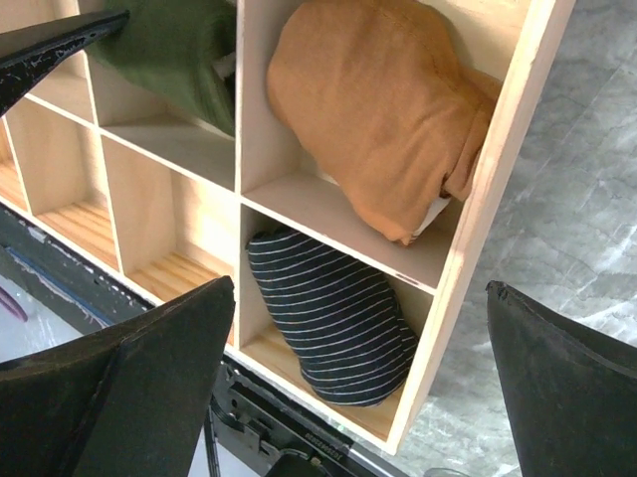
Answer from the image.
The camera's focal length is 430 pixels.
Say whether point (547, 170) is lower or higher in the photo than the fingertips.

Higher.

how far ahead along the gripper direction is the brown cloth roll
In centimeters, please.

5.9 cm.

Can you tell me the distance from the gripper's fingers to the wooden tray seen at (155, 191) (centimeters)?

21.4 cm.

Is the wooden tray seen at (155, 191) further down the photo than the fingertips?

No.

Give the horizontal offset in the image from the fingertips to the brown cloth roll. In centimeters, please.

Right 0.9 cm.

